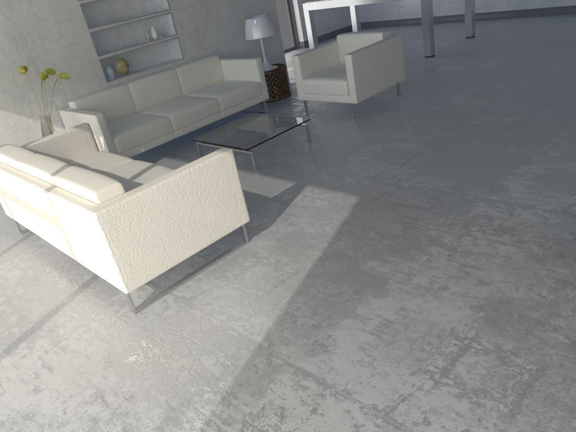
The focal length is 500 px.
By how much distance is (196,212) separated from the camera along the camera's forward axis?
2559mm

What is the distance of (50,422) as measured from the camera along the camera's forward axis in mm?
1945

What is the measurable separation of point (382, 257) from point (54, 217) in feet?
5.79

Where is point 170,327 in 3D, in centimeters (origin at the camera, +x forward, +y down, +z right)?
(234, 52, -55)

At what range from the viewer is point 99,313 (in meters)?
2.56

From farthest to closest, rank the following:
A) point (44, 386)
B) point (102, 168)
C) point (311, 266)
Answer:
point (102, 168) > point (311, 266) > point (44, 386)

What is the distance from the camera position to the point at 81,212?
2.30 m

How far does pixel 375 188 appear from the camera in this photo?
3257 mm

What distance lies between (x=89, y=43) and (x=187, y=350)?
12.1 ft

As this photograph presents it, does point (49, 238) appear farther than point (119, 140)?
No

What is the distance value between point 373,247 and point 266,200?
1021 millimetres

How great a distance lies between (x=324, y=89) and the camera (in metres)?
4.70

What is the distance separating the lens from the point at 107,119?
15.7ft

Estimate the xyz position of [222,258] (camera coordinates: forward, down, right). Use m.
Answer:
(2.81, 0.24, -0.37)

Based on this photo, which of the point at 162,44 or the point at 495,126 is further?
the point at 162,44

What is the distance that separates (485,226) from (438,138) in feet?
4.63

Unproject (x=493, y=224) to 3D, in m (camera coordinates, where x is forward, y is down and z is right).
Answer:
(2.61, 0.04, 1.08)

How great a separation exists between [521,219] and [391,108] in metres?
2.38

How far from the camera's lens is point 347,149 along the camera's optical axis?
3984mm

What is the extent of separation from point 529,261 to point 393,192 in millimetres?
1049

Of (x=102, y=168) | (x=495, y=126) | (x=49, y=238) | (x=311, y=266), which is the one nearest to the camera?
(x=311, y=266)

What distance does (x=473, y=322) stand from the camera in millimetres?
1996

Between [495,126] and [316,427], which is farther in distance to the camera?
[495,126]
